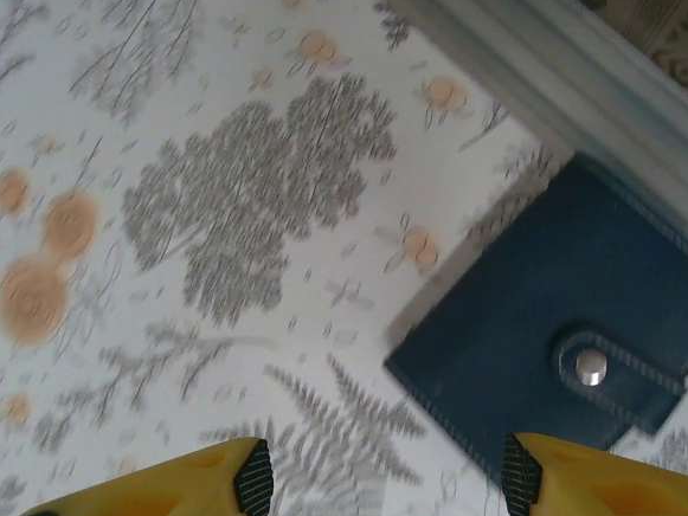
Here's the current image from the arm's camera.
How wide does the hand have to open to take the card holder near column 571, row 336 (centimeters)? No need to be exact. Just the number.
10

